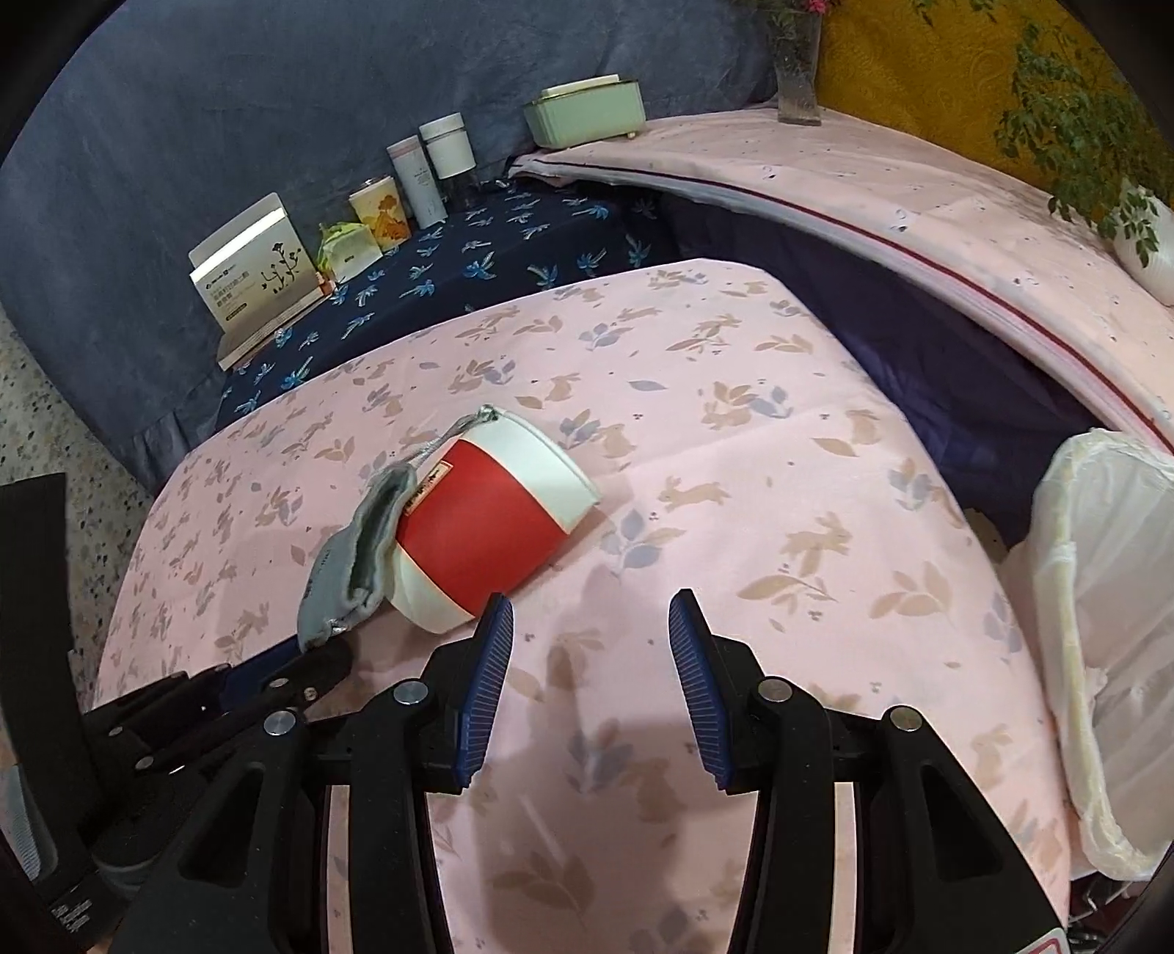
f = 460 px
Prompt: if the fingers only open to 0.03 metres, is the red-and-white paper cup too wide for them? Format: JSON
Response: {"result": true}

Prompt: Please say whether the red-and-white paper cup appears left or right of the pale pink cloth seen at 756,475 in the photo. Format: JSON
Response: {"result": "left"}

